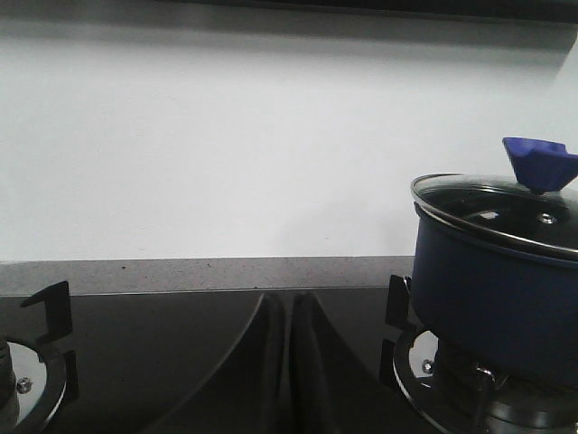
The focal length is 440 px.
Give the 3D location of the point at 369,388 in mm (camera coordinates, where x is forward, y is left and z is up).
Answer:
(72, -13, -30)

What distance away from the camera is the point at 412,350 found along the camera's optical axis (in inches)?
15.31

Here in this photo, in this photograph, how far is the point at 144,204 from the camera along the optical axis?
21.65 inches

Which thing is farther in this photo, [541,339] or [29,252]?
[29,252]

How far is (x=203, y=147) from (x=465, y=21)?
343mm

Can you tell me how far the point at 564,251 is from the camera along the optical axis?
24.4 cm

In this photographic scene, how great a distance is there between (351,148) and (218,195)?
0.180 metres

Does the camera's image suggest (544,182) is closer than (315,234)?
Yes

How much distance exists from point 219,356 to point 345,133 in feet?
1.006

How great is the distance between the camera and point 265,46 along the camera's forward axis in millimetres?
514

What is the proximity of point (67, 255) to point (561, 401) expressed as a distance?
52.8 cm

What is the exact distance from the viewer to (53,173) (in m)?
0.521

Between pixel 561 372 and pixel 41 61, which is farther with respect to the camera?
pixel 41 61

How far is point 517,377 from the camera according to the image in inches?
11.03

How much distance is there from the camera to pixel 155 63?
1.643ft

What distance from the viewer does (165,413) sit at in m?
0.326

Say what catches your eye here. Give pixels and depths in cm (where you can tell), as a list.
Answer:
- pot (496, 290): 27.2 cm
- glass lid (506, 209)
- blue knob (540, 165): 29.2 cm

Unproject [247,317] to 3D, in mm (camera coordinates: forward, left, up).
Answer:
(452, 43, -120)
